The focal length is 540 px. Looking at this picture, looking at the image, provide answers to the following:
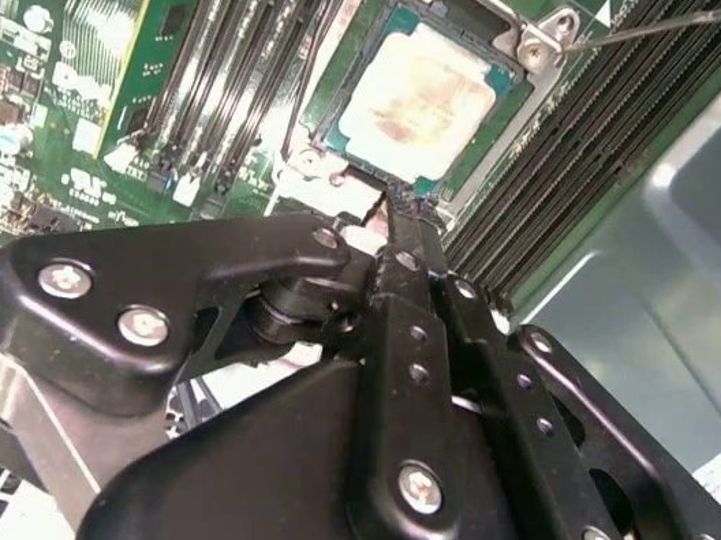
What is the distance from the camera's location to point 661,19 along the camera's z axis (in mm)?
171

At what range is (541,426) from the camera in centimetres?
8.7

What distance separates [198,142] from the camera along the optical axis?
0.629 ft

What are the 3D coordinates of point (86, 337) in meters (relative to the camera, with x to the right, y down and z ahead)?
(-0.032, 0.008, 0.064)

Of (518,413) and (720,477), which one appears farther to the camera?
(720,477)

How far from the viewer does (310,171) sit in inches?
7.71

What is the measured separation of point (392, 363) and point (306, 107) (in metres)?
0.128

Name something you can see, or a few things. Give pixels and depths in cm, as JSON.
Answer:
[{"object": "thin square tan-silver cpu", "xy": [417, 98], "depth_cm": 17.9}]

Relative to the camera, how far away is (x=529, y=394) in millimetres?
92

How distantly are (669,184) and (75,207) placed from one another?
226mm

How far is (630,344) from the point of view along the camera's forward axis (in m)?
0.181

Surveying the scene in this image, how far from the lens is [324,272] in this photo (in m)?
0.109

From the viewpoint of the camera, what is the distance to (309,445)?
69 millimetres

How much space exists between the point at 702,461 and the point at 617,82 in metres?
0.120

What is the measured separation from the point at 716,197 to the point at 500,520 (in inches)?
6.09

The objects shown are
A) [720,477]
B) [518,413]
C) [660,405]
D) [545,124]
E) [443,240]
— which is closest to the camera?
[518,413]

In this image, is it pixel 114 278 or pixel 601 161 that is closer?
pixel 114 278

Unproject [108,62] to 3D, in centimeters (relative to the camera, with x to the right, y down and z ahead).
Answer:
(-8.5, -7.0, 17.9)
